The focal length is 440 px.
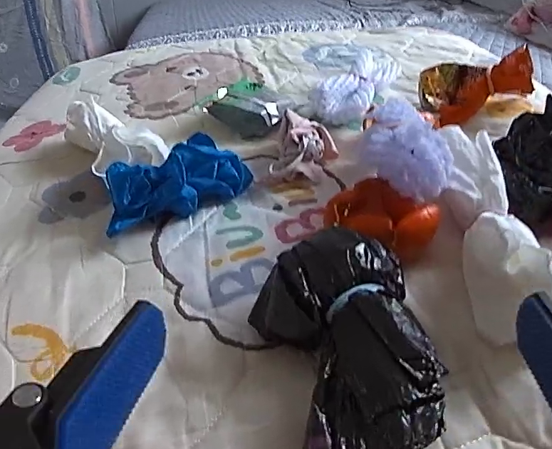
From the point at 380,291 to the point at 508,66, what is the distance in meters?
0.310

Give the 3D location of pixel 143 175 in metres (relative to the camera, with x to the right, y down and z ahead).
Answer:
(-0.089, -0.031, 0.284)

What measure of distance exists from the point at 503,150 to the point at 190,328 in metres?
0.254

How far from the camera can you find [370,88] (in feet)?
1.371

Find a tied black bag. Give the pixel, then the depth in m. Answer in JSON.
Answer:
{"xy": [362, 351], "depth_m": 0.167}

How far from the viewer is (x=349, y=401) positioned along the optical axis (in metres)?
0.155

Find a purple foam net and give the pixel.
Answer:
(407,151)

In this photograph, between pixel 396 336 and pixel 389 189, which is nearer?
pixel 396 336

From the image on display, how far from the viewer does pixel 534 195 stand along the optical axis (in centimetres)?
25.0

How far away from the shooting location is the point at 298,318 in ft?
0.634

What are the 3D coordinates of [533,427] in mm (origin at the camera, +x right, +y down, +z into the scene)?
(108, 94, 153)

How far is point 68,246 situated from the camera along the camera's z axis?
29.1 centimetres

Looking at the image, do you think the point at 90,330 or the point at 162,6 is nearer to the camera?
the point at 90,330

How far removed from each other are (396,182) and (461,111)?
198 mm

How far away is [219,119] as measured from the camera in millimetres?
416

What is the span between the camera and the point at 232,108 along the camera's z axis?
1.335ft

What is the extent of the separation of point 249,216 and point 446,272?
0.451 ft

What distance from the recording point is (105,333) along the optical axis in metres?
0.226

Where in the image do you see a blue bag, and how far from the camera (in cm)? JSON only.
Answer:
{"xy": [176, 184], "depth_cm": 29.5}

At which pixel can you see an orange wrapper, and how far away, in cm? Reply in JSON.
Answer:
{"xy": [476, 83], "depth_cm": 38.7}

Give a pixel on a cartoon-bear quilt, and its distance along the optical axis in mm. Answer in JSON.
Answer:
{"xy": [6, 286], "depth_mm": 259}
